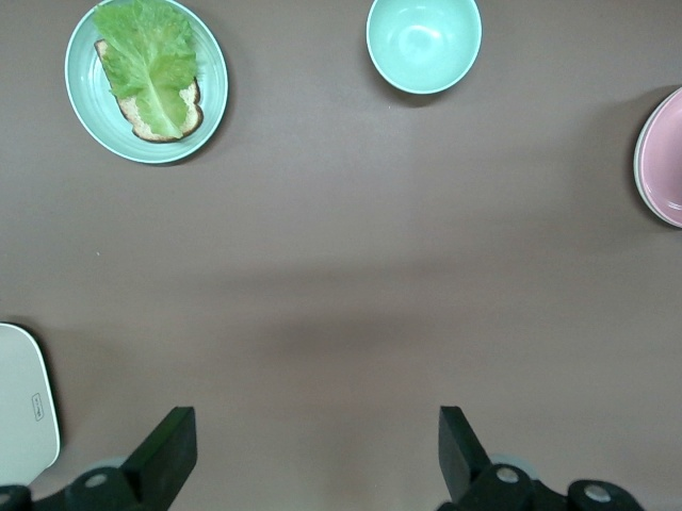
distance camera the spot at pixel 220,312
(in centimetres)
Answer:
Roughly 58.9 cm from the viewpoint.
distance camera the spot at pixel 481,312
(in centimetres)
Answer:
Roughly 59.4 cm from the viewpoint.
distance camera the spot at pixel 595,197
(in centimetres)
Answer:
Roughly 56.8 cm from the viewpoint.
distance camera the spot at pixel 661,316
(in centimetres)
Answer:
Roughly 60.0 cm from the viewpoint.
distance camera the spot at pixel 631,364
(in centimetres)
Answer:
Roughly 61.2 cm from the viewpoint.
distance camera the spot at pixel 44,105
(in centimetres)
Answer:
Roughly 53.7 cm from the viewpoint.
